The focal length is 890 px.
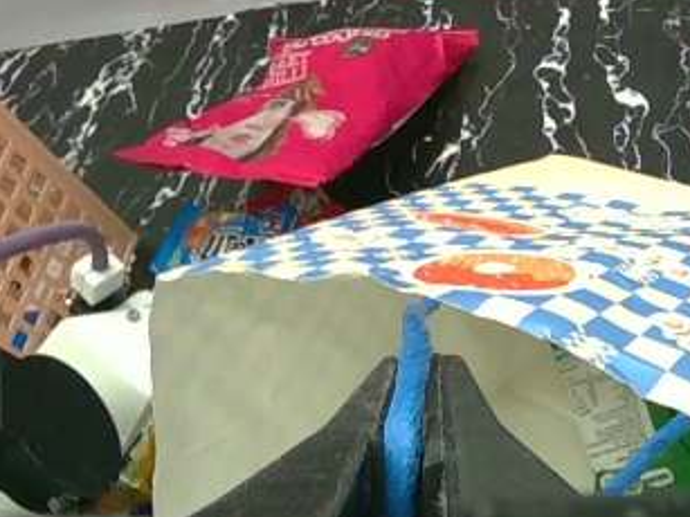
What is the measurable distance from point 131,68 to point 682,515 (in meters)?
0.936

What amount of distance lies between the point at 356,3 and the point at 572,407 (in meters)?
0.497

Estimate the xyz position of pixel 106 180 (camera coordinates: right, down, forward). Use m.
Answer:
(-0.210, -0.069, 0.826)

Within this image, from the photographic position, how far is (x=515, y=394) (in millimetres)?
485

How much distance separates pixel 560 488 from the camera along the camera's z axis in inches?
3.36

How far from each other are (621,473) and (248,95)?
43.0 centimetres

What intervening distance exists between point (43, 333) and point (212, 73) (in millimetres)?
315

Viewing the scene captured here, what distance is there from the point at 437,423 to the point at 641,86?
0.578 meters

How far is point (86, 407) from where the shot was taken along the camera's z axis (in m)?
0.327

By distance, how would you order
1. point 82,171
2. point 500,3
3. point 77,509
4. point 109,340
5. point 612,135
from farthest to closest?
point 82,171 → point 500,3 → point 612,135 → point 109,340 → point 77,509

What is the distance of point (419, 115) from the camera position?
0.710 meters

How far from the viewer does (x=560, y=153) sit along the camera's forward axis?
0.628 metres

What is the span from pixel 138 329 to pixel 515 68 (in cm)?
41.4

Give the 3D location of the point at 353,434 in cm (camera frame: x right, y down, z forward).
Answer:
(0.1, 2.1, 10.6)

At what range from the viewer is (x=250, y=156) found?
0.600 metres

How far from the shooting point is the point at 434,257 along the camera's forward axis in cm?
27.4

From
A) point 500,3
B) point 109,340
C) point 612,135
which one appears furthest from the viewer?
point 500,3

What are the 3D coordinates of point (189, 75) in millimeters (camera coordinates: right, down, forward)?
(-145, -175, 873)

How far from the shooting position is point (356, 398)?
0.124 metres

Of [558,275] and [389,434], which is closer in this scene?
[389,434]

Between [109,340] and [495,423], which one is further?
[109,340]

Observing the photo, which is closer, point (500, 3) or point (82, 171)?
point (500, 3)

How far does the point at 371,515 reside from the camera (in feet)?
0.335
